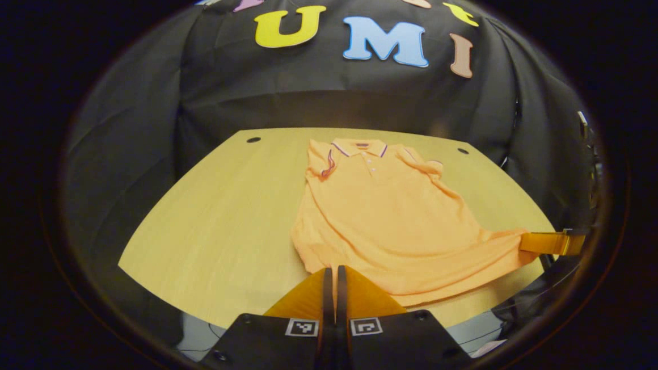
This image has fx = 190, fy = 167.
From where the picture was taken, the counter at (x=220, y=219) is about 31.0 cm away.
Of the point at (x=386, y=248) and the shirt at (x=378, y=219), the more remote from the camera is the shirt at (x=378, y=219).
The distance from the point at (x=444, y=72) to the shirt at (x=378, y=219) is 81.0 cm.
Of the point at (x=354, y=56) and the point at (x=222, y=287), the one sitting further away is the point at (x=354, y=56).
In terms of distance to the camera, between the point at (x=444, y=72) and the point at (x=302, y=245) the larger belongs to the point at (x=444, y=72).
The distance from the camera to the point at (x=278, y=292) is 19.8 cm.
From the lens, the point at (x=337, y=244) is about 26.6 cm away.
